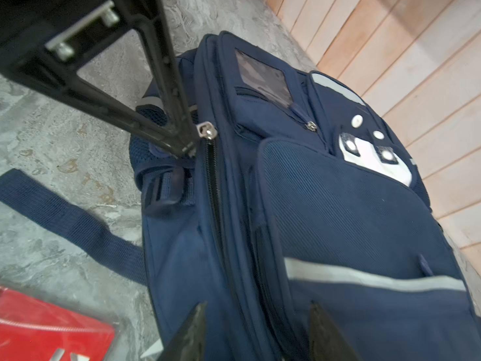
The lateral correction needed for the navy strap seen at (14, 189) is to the left.
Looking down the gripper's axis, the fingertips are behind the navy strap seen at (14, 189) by 0.10 metres.
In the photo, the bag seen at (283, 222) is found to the right of the gripper.
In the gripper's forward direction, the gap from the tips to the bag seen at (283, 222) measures 0.05 metres.
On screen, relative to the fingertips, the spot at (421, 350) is lower.
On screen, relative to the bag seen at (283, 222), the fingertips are lower.
